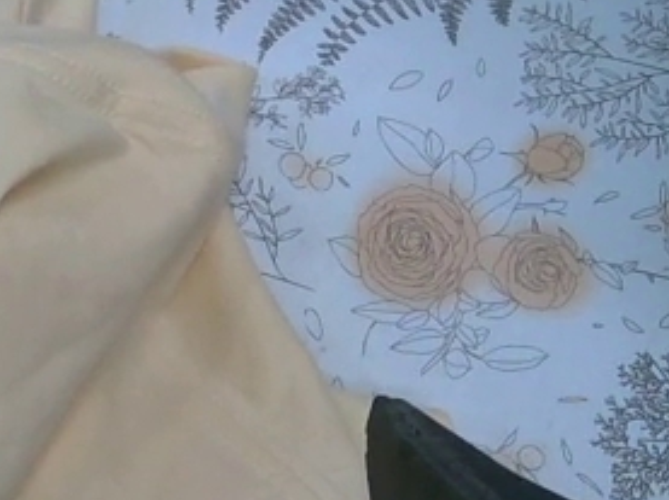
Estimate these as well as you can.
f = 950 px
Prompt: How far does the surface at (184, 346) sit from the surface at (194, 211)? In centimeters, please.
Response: Close to 4.0cm.

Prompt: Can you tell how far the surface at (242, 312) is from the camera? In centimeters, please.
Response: Depth: 28.4cm.

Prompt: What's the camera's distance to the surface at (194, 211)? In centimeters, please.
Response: Close to 27.0cm.

